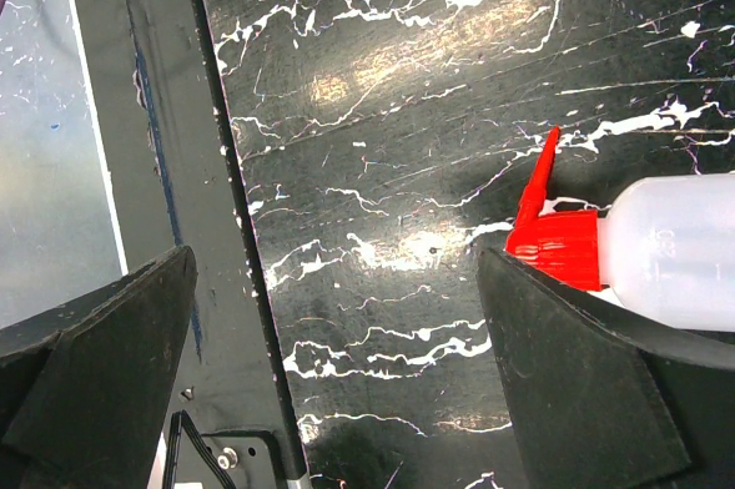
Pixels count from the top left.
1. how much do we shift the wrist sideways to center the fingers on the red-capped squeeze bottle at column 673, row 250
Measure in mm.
right by 122 millimeters
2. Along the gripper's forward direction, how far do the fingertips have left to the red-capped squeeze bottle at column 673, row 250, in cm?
about 1.5 centimeters
